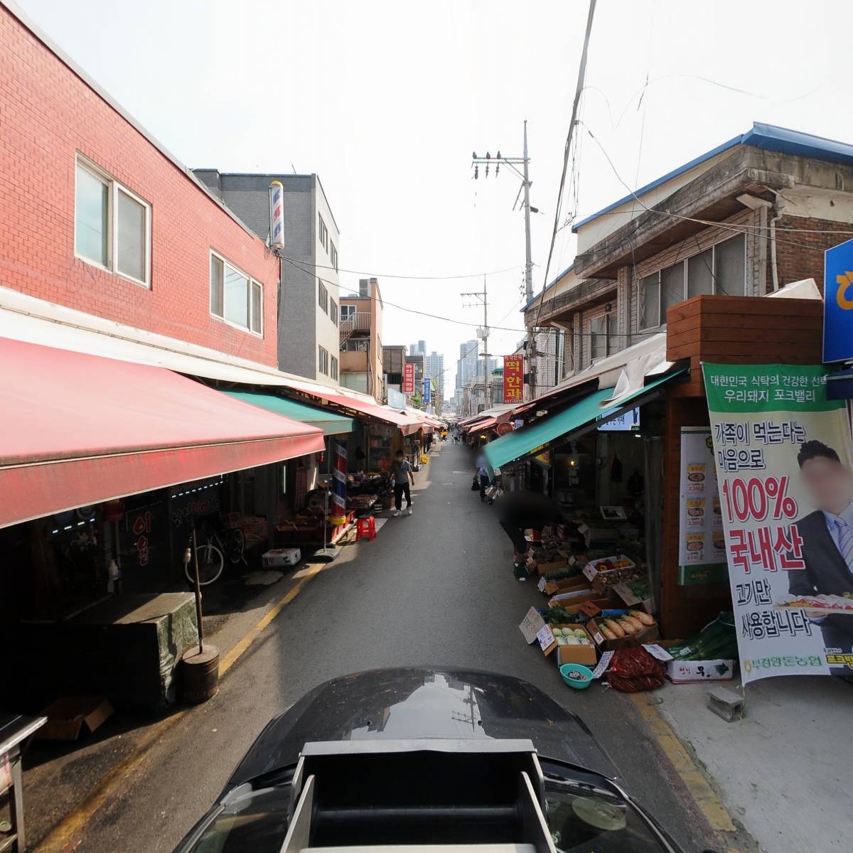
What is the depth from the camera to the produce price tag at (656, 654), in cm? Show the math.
Opposite edges: (643, 644), (669, 662)
Physical span across the line of sight ≈ 34.3 cm
Span in the image = sqrt((669 - 643)^2 + (662 - 644)^2) = 32 px
Focal length ≈ 460 px
Depth = focal length * physical span / span in the image = 460 * 34.3 / 32 = 493.1 cm
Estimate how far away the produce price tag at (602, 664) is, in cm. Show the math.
Opposite edges: (611, 650), (595, 678)
Physical span across the line of sight ≈ 35.4 cm
Span in the image = sqrt((611 - 595)^2 + (678 - 650)^2) = 32 px
Depth = focal length * physical span / span in the image = 460 * 35.4 / 32 = 508.9 cm
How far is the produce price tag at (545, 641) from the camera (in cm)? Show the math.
Opposite edges: (541, 628), (551, 651)
Physical span across the line of sight ≈ 30.7 cm
Span in the image = sqrt((551 - 541)^2 + (651 - 628)^2) = 25 px
Depth = focal length * physical span / span in the image = 460 * 30.7 / 25 = 564.9 cm
